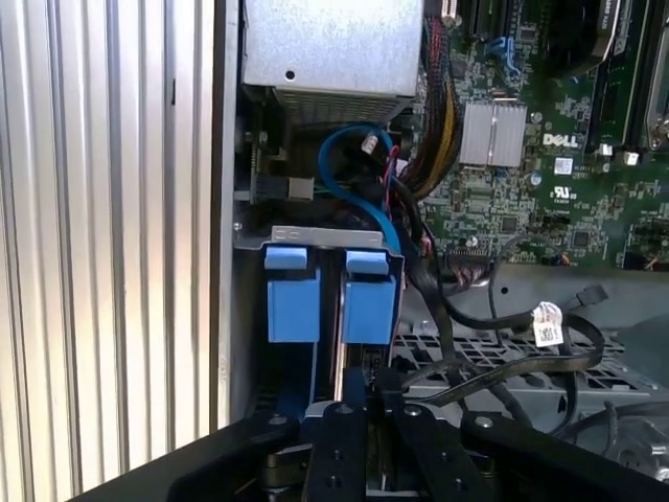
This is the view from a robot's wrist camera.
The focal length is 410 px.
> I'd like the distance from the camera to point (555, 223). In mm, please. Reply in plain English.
It's roughly 305mm from the lens.
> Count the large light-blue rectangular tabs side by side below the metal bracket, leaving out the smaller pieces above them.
Two
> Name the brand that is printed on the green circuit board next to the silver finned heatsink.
Dell
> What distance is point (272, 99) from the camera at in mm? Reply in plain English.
About 166mm.
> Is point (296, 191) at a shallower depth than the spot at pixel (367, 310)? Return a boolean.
false
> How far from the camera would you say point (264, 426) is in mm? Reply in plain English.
106mm from the camera.
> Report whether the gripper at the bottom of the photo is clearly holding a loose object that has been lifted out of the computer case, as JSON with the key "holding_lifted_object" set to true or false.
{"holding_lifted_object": false}
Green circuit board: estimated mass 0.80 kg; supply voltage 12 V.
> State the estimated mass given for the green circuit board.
The estimated mass of the green circuit board is 0.80 kg.
